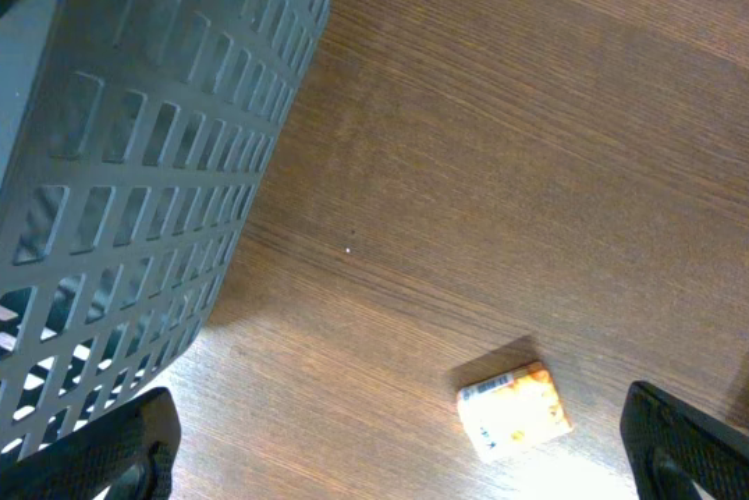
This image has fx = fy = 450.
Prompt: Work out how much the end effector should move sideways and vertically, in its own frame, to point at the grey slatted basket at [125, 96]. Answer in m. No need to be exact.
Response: 0.09m to the left, 0.05m up

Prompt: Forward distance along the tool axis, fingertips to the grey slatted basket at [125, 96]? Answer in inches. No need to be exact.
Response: 4in

